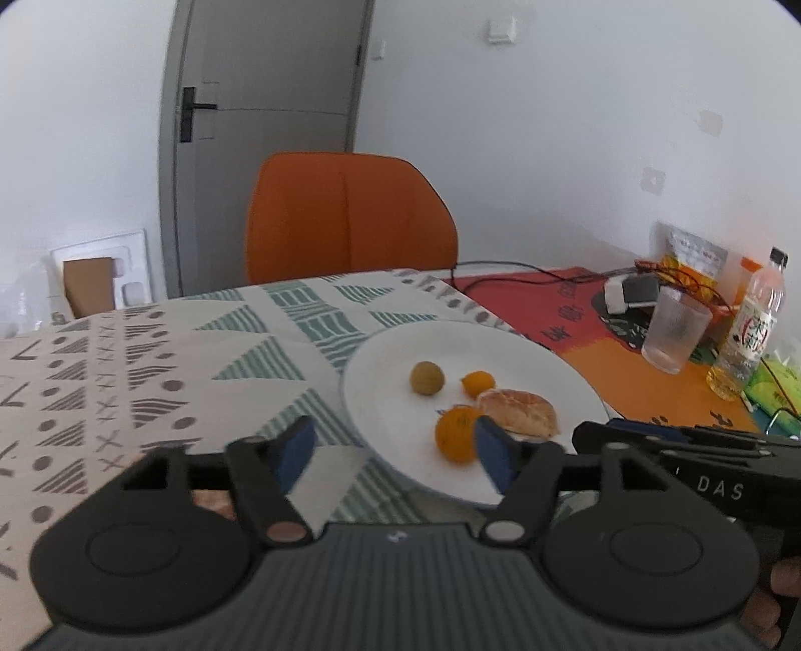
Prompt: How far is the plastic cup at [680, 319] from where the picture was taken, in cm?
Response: 37.9 cm

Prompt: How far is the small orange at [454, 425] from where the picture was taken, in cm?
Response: 23.5 cm

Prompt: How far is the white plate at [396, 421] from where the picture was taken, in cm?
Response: 26.5 cm

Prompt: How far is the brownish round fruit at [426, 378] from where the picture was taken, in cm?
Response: 29.4 cm

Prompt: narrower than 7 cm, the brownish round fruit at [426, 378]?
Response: yes

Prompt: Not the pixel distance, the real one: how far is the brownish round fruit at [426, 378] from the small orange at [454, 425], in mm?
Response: 66 mm

